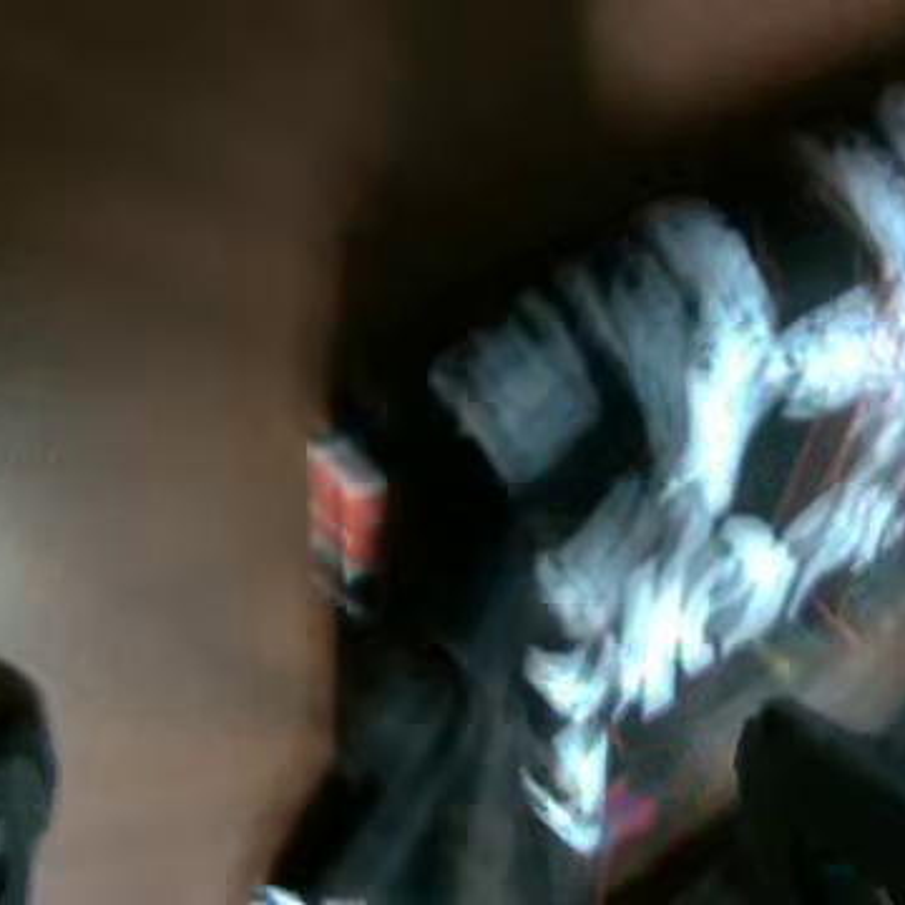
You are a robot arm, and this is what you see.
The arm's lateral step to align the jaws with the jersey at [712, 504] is 0.042 meters to the right.
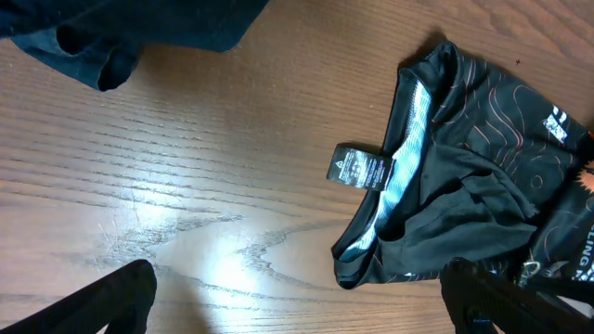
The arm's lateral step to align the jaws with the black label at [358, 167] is 0.049 meters to the right.
